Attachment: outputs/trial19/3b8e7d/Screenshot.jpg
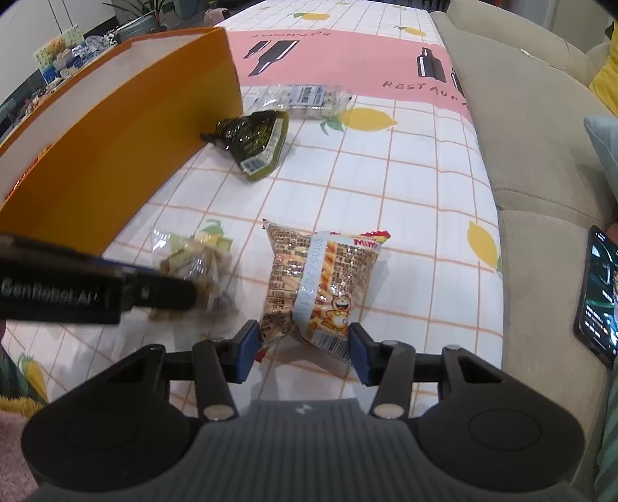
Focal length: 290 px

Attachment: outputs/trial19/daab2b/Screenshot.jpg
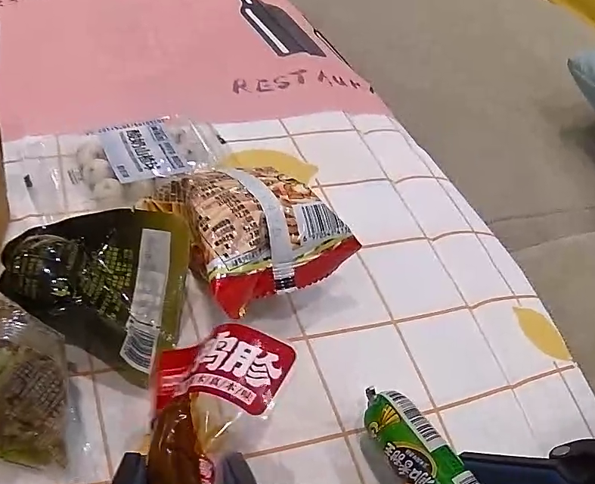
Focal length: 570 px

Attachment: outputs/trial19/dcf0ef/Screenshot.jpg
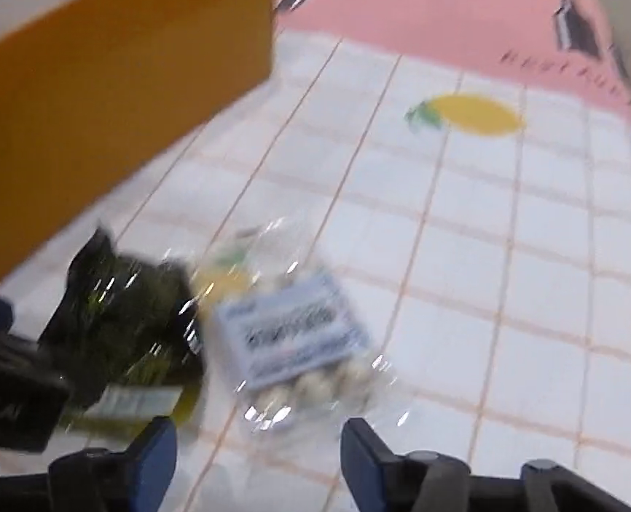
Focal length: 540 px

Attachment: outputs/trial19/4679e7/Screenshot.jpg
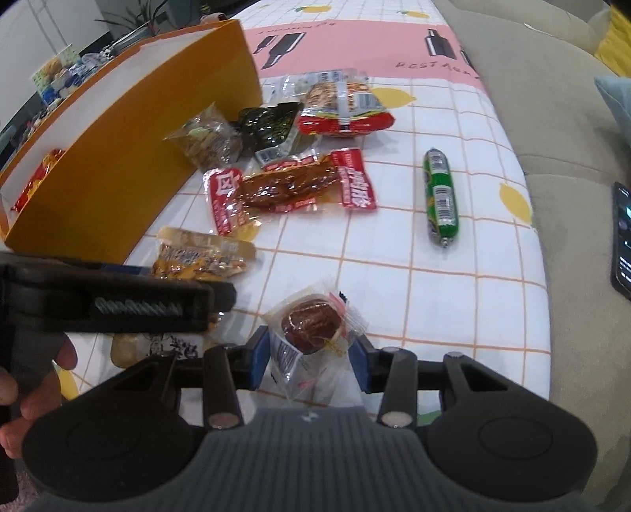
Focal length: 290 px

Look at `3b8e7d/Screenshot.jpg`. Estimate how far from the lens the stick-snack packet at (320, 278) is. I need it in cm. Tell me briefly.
13.6 cm from the camera.
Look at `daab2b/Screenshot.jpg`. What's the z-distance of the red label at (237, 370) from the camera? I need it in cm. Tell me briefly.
That's 15.8 cm.
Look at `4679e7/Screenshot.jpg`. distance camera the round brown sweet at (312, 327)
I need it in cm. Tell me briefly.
Close to 13.7 cm.
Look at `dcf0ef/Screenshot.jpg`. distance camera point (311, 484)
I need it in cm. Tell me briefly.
About 19.7 cm.
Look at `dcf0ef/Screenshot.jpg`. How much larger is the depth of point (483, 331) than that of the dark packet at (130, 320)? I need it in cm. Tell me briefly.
4.5 cm behind.
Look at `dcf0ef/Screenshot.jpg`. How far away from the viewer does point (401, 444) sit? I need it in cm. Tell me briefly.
20.9 cm or so.
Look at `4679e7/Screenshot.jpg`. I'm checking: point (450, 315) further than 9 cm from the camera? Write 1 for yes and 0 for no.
1
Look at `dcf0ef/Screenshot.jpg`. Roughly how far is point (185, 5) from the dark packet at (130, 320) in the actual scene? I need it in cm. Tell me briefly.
I'd say 17.1 cm.
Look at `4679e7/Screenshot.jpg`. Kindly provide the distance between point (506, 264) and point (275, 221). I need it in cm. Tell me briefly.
Somewhere around 18.0 cm.
